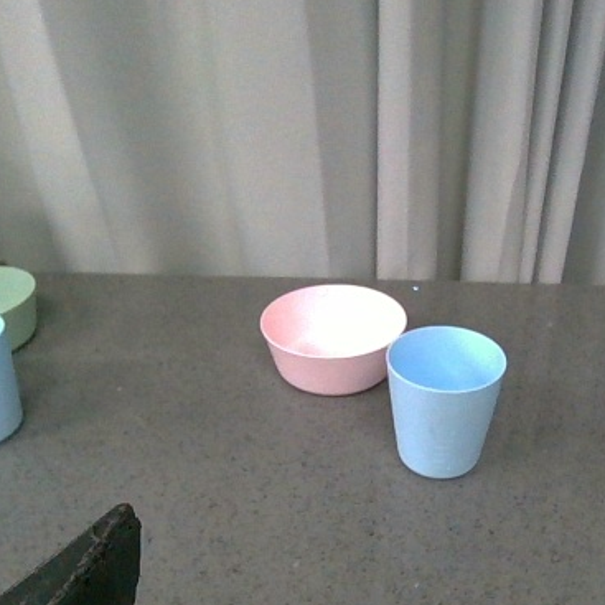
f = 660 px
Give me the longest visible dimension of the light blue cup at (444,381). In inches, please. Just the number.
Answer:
4.1
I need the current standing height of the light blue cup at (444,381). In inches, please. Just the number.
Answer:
3.3
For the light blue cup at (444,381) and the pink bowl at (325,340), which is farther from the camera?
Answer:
pink bowl
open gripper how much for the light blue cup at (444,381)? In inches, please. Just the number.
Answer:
2.6
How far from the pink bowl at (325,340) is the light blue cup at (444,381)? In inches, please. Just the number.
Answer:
6.4
